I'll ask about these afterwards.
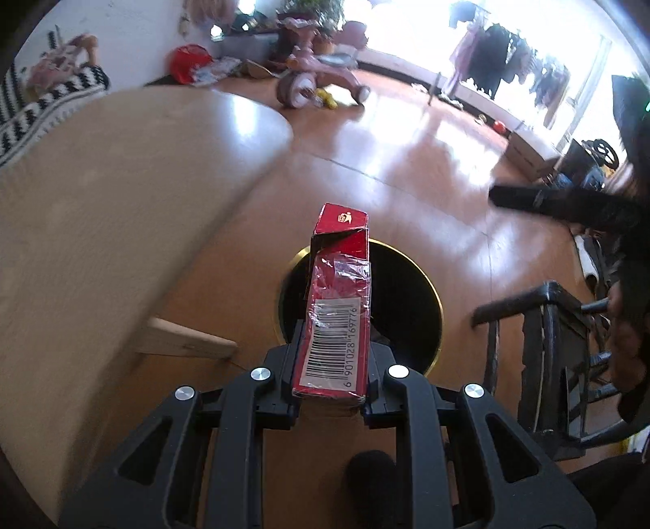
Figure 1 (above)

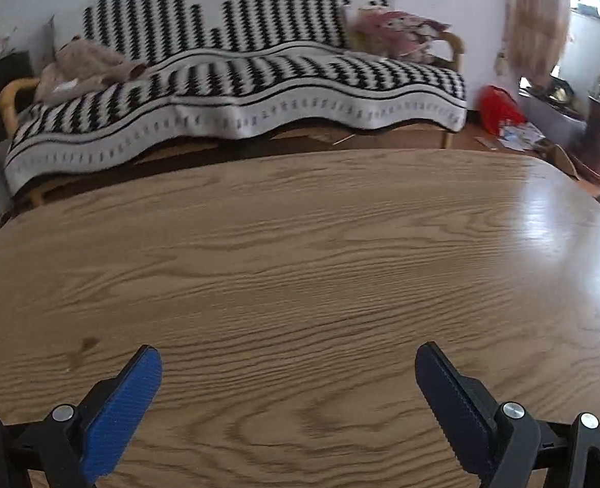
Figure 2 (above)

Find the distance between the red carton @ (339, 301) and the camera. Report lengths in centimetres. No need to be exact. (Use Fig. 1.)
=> roughly 9 cm
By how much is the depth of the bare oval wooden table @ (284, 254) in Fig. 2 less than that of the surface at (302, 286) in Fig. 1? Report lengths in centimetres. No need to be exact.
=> 7 cm
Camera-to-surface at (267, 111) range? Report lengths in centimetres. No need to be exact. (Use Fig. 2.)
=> roughly 85 cm
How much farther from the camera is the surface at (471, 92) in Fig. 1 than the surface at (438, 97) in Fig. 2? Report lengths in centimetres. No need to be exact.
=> 105 cm
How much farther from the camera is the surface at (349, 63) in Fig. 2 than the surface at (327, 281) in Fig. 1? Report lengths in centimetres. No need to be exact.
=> 81 cm
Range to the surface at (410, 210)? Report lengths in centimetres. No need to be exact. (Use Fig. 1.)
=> roughly 85 cm
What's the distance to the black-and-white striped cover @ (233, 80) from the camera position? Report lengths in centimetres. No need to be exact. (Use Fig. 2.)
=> roughly 80 cm
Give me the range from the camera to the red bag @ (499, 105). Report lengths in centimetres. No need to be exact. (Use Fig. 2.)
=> roughly 176 cm
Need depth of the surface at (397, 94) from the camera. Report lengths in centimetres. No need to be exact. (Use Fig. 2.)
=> roughly 92 cm
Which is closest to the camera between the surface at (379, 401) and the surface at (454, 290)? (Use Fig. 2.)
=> the surface at (379, 401)
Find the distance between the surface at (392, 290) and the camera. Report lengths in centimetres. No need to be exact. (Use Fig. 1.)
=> roughly 44 cm
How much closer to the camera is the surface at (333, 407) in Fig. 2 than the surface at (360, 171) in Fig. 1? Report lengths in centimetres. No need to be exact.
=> 73 cm
